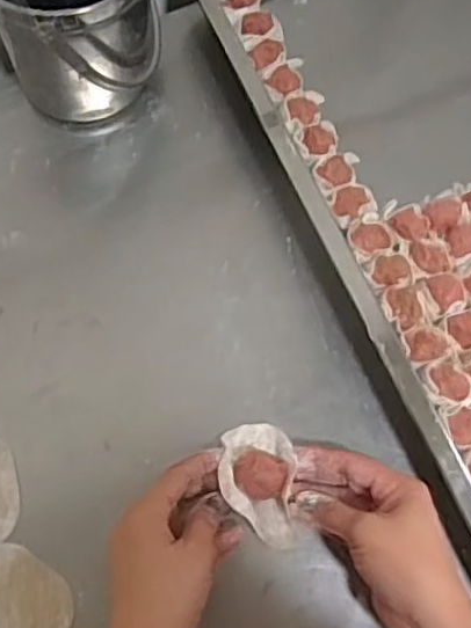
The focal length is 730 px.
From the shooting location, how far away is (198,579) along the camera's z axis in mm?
404

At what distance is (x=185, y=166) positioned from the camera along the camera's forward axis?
58.1 cm

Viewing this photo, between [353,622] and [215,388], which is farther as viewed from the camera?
[215,388]

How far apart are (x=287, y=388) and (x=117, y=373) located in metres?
0.121

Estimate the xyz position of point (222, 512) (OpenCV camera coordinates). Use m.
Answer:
(-0.009, 0.126, 0.457)

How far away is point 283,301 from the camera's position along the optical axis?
547mm

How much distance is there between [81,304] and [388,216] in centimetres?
23.2

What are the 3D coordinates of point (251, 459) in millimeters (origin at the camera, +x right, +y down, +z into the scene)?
(10, 95, 473)

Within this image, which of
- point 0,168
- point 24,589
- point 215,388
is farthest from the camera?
point 0,168

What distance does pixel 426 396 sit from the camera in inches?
19.20

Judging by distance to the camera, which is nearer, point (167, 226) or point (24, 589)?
point (24, 589)

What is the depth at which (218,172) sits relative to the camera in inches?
23.04

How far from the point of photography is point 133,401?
50.7cm

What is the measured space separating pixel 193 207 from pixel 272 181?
0.065 metres

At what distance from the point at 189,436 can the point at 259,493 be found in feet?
0.208

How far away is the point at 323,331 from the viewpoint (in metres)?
0.540

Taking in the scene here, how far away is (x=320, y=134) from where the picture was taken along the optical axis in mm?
557

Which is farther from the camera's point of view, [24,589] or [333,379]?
[333,379]

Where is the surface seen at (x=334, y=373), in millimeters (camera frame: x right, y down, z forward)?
(70, 43, 527)

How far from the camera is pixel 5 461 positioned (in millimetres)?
487

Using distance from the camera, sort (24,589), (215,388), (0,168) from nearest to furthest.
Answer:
(24,589) < (215,388) < (0,168)

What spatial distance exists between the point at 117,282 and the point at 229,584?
22.8cm

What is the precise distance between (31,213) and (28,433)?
0.176 metres
